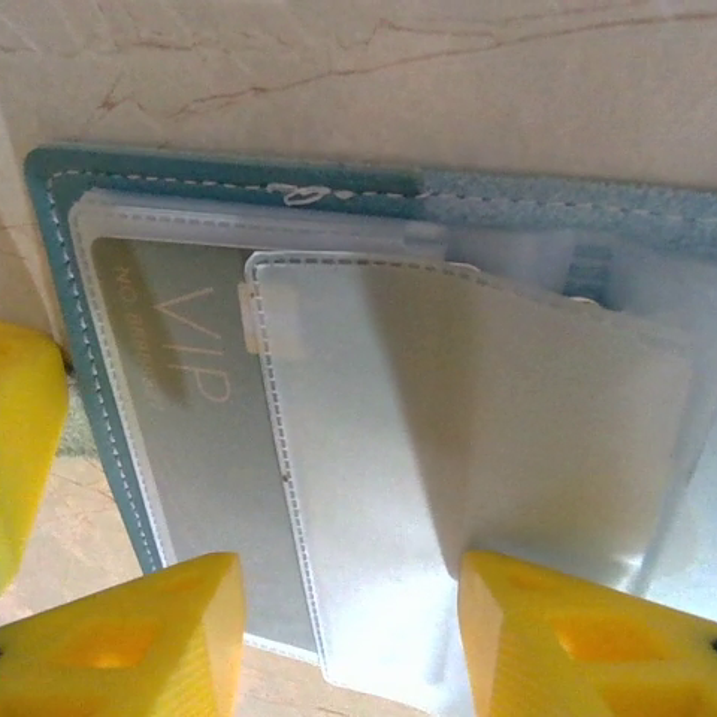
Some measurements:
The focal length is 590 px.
the credit cards near (191, 433) from gripper fingertips (mm) = 35
